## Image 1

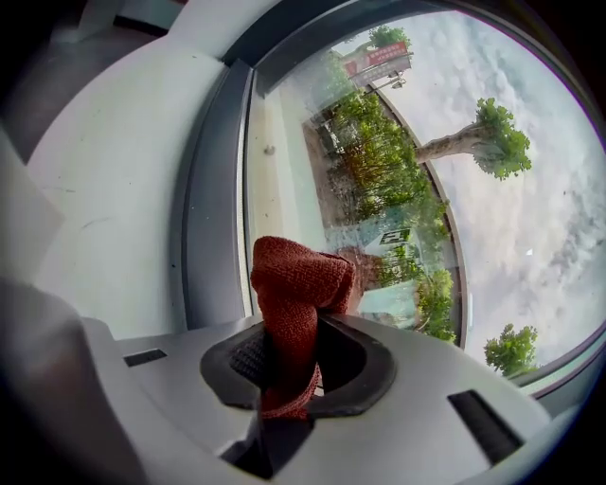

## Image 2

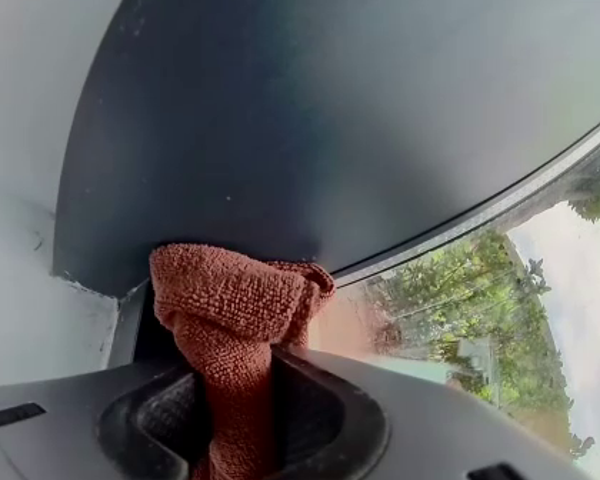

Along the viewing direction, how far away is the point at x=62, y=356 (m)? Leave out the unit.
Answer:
0.065
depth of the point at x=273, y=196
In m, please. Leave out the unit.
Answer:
0.076
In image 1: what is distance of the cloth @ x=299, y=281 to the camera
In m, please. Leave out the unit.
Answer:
0.079
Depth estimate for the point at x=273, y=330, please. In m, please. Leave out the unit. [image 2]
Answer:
0.082
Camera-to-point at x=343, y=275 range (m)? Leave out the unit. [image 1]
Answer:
0.085
